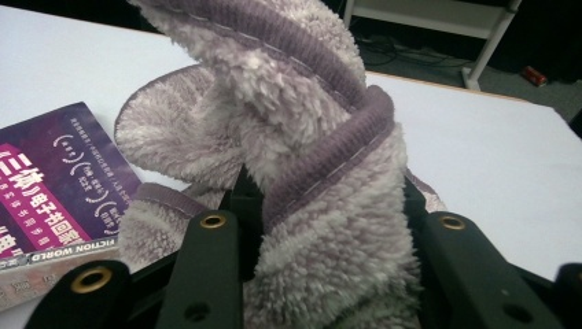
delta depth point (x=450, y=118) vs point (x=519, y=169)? Around 0.044 m.
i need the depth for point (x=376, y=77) Around 0.343 m.
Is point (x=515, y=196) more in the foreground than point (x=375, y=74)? Yes.
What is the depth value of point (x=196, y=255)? Around 0.061 m.
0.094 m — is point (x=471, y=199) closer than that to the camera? No.
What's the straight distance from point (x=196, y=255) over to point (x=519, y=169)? Around 0.288 m.
